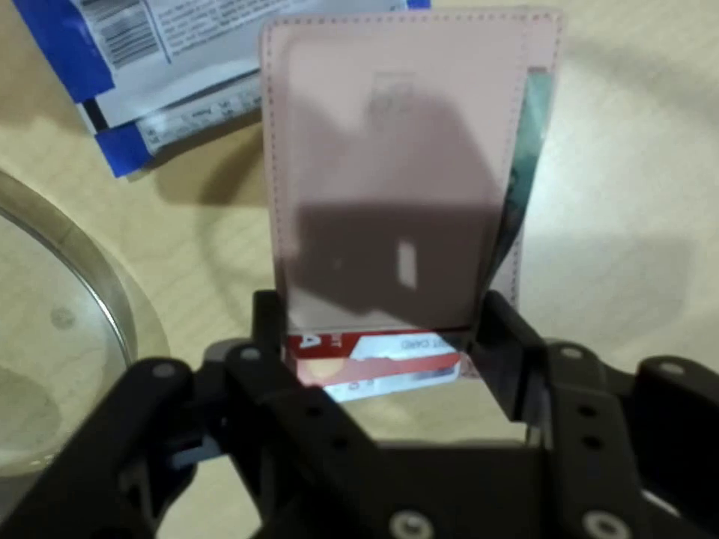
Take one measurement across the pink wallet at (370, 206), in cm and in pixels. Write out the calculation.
Physical size ≈ 6.8 cm
Endpoints: (270, 211), (528, 199)
Size in pixels = √((528 − 270)² + (211 − 199)²) = 258 px
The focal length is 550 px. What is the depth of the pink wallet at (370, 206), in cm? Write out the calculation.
Depth = focal length × physical size ÷ size in pixels = 550 × 6.8 ÷ 258 = 14.5 cm
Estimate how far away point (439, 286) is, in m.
0.153
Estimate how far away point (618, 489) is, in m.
0.077
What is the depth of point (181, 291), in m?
0.266
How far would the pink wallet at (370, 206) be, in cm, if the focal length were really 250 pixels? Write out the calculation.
Depth = focal length × physical size ÷ size in pixels = 250 × 6.8 ÷ 258 = 6.6 cm
